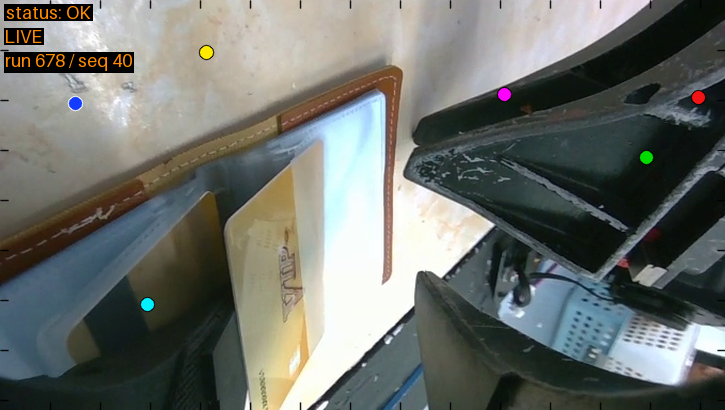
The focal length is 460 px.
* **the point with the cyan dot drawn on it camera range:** 11.5 centimetres
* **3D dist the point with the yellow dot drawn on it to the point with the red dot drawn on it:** 13.4 centimetres
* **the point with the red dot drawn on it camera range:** 13.4 centimetres
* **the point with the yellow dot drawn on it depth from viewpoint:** 11.3 centimetres
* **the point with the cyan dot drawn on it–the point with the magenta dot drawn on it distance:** 14.9 centimetres
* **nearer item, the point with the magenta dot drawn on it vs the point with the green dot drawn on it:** The point with the green dot drawn on it
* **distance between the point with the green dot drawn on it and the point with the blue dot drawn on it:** 16.3 centimetres
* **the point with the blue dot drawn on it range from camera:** 9.3 centimetres
